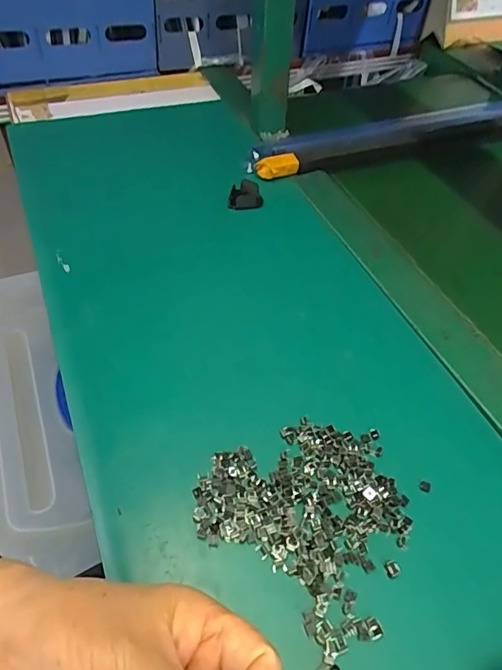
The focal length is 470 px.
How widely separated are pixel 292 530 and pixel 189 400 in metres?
0.30

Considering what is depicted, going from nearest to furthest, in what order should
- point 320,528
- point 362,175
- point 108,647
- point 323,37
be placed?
point 108,647 → point 320,528 → point 362,175 → point 323,37

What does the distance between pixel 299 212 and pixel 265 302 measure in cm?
11.0

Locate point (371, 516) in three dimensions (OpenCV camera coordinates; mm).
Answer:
(81, 123, 318)

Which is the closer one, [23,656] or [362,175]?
[23,656]

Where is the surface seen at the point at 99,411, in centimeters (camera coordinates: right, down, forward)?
(-18.9, 9.6, 58.9)

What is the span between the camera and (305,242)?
1.745 ft

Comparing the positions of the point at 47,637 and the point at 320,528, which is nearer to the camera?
the point at 47,637

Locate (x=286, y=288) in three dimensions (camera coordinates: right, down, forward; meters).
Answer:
(0.041, -0.054, 0.547)

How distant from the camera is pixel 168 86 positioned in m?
0.73

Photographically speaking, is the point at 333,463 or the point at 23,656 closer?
the point at 23,656

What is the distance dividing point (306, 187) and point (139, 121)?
29.1 centimetres

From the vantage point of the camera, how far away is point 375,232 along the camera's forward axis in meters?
0.53

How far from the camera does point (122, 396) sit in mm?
576

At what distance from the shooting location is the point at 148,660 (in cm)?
17.7

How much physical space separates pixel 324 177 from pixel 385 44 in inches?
19.38

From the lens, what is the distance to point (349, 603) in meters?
0.29

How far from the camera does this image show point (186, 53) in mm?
806

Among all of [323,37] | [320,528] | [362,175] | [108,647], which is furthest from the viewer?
[323,37]

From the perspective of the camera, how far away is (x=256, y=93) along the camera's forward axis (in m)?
0.64

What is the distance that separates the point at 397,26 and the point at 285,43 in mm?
433

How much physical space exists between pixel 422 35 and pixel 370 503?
0.93 m

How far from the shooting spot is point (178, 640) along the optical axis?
194 millimetres
